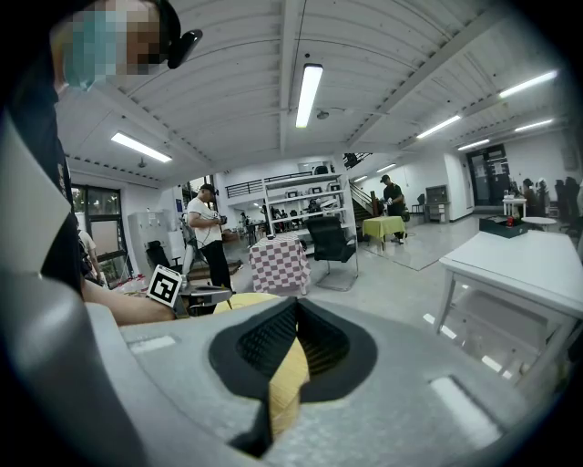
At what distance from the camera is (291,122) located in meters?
2.485

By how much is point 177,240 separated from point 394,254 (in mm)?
5604

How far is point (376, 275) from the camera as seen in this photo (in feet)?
6.278

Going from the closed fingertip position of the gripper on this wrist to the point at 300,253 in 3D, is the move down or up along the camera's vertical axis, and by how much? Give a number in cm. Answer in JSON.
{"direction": "down", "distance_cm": 23.7}

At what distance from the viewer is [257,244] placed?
178.7 centimetres

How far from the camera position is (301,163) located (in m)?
5.316

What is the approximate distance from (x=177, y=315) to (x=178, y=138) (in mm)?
3171

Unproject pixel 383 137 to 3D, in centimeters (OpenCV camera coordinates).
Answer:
(274.0, -283.3, 334.1)

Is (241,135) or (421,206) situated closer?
(241,135)

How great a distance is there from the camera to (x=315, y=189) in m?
3.291

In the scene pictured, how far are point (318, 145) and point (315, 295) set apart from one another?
3859 millimetres

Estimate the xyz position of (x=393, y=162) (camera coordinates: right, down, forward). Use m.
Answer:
(4.036, -2.711, 4.590)

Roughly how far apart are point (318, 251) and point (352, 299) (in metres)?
0.776

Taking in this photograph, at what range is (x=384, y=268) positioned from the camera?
2027mm

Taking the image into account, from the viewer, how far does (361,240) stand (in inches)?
152.55

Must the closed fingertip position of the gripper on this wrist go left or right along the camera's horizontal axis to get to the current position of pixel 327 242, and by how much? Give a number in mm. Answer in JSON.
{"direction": "right", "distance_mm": 446}

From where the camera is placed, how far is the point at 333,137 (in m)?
3.353

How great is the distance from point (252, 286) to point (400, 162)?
6.557 meters

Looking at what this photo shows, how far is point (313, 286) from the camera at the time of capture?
6.502ft

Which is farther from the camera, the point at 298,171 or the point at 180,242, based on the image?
the point at 298,171

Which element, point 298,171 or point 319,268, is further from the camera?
point 298,171

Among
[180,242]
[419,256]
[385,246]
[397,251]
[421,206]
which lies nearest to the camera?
[419,256]

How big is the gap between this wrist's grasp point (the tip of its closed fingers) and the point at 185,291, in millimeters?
281

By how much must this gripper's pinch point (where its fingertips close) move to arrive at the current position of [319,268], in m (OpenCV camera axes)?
(0.502, 0.712, 2.503)

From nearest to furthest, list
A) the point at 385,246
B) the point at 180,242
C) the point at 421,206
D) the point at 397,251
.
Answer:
the point at 397,251 < the point at 385,246 < the point at 180,242 < the point at 421,206

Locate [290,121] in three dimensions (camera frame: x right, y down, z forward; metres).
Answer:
(-0.078, -2.228, 2.435)

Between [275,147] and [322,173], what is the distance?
5.002 ft
